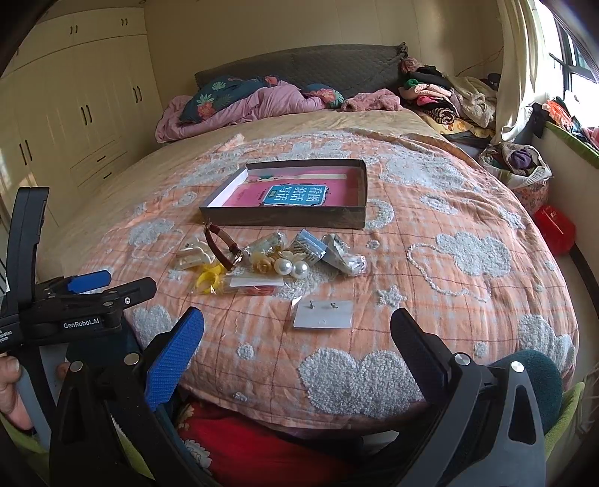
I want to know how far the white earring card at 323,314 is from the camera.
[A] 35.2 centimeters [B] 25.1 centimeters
[B] 25.1 centimeters
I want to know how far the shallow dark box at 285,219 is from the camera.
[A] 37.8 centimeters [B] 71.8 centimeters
[A] 37.8 centimeters
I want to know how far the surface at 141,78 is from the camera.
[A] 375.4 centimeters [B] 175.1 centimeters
[B] 175.1 centimeters
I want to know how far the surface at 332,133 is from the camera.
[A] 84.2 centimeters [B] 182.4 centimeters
[A] 84.2 centimeters
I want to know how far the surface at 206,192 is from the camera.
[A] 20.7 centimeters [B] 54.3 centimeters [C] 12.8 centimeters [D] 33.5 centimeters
[B] 54.3 centimeters
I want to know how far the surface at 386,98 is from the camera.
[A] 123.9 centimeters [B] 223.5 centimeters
[A] 123.9 centimeters
